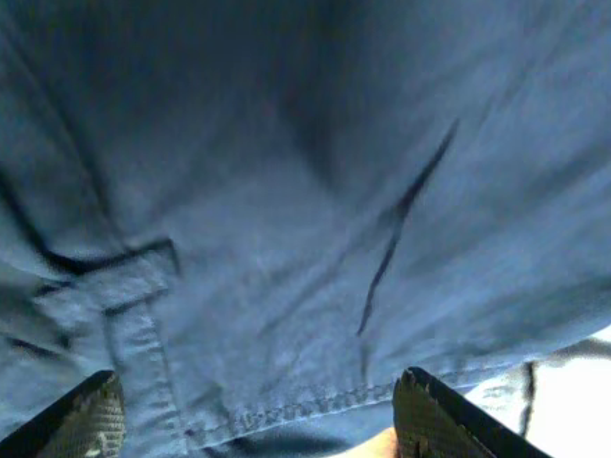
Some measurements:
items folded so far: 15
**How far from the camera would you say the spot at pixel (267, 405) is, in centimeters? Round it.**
About 16 centimeters

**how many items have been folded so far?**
15 items

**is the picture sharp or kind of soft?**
it's kind of soft and blurry, especially toward the top.

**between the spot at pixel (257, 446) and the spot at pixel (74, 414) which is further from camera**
The spot at pixel (257, 446)

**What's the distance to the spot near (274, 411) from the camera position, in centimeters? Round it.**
About 16 centimeters

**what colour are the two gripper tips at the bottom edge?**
black

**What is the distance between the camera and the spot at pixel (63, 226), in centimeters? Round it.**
About 11 centimeters

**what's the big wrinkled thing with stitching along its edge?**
a piece of fabric, probably a garment

